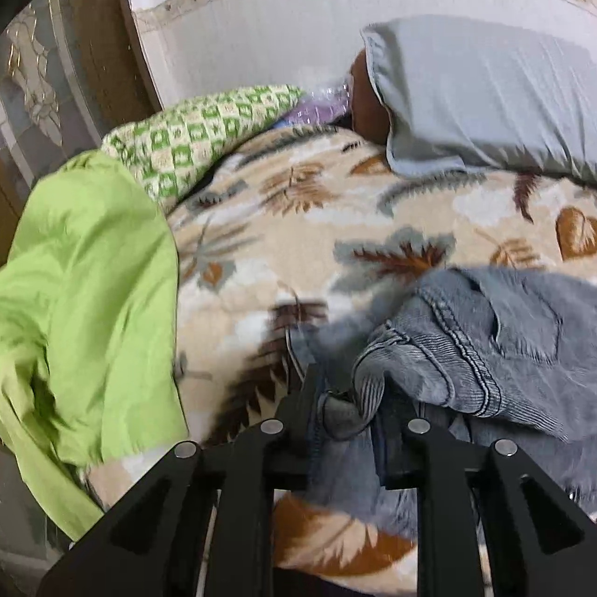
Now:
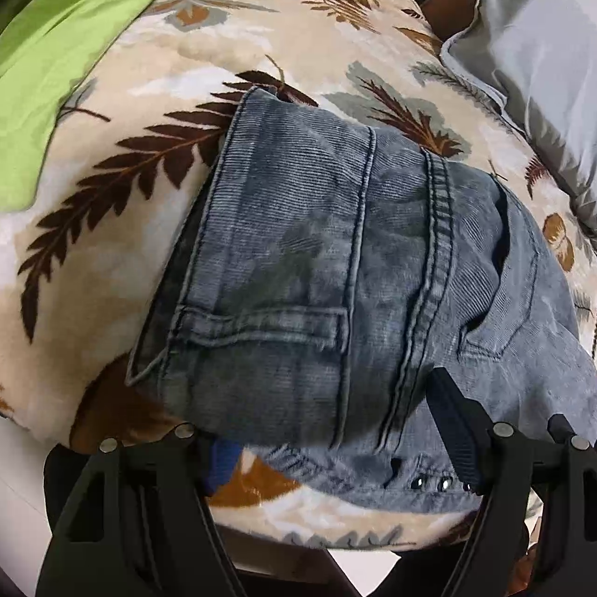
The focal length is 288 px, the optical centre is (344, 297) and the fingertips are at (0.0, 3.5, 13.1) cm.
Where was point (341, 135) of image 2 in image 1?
[352, 333]
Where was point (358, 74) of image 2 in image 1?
[342, 253]
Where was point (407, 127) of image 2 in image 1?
[396, 266]
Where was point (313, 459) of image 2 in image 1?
[413, 518]
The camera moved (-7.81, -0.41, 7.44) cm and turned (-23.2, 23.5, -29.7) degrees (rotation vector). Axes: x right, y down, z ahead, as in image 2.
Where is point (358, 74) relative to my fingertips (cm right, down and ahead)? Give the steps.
In image 1: (342, 253)
Lens distortion: large, but it mostly cancels out here
Without the rotation = (342, 253) rotated by (23.2, -23.5, 29.7) degrees = (275, 84)
Shift in x = 275 − 358 = -83 px
Pixels from centre = 275 − 344 = -69 px
Depth = (focal length × move right − pixels from centre × move ahead) ÷ shift = (288 × (-7.81) − (-69) × 7.44) ÷ (-83) = (-2249.28 − (-513.36)) ÷ (-83) = -1735.92 ÷ (-83) = 20.9 cm
Right of the camera ≈ 1.3 cm
Down from the camera ≈ -20.8 cm
Offset = (right, down, depth) − fingertips = (1.3, -20.8, 20.9) − (0.0, 3.5, 13.1) = (1.3, -24.3, 7.8) cm
If I closed now, would that point be between the fingertips? no
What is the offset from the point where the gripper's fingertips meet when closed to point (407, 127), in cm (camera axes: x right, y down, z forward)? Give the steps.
In image 1: (396, 266)
Lens distortion: too large to triangulate
Depth by eye ≈ 21.8 cm
Right of the camera ≈ 5.5 cm
Down from the camera ≈ -15.0 cm
Offset = (right, down, depth) − fingertips = (5.5, -15.0, 21.8) − (0.0, 3.5, 13.1) = (5.5, -18.5, 8.7) cm
If I closed now, would that point be between the fingertips? no
